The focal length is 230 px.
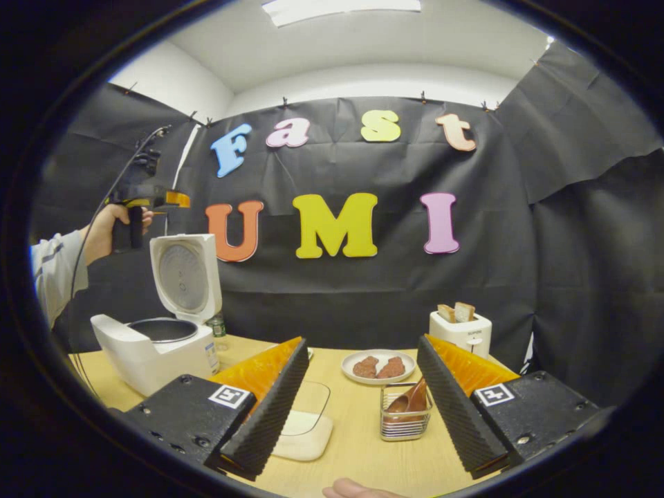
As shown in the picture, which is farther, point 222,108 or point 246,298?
point 222,108

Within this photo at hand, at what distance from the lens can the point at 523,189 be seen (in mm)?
750

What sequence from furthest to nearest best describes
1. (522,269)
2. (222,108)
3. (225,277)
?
(222,108), (225,277), (522,269)

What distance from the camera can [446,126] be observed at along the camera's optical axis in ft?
2.898

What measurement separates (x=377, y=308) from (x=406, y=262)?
251 mm

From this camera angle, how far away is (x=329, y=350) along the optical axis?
70.2cm

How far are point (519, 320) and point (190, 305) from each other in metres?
1.262

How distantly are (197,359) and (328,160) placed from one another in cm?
101.1

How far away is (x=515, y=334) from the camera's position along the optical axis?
2.270ft

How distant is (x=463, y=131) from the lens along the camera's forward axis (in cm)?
85.9

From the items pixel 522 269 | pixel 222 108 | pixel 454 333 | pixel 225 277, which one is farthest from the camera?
pixel 222 108

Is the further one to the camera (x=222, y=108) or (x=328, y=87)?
(x=222, y=108)

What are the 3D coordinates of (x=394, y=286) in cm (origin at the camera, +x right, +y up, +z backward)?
(26.2, -18.1, -90.1)

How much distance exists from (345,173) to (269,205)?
0.383 meters

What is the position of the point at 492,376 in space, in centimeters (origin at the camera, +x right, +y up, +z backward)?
(7.5, -7.0, -6.9)

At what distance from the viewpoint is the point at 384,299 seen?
2.962ft

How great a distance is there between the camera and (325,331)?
36.60 inches

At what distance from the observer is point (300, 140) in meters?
0.998

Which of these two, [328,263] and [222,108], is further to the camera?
[222,108]

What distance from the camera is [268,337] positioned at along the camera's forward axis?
37.54 inches

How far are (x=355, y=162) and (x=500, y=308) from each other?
1011 mm

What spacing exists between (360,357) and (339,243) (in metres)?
0.537

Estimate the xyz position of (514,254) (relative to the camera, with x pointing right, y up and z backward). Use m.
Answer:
(0.806, -0.022, -0.746)
